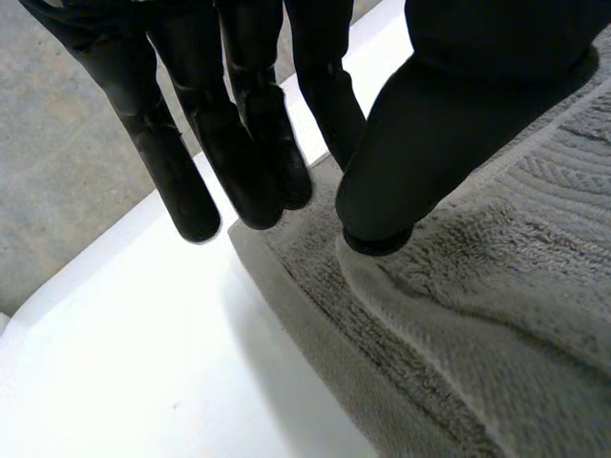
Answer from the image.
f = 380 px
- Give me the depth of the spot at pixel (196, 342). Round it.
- 20 cm.
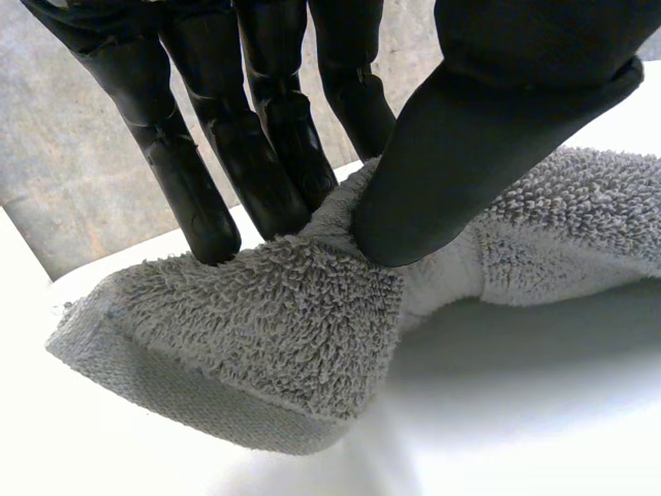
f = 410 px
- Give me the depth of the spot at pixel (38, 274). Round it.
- 64 cm.
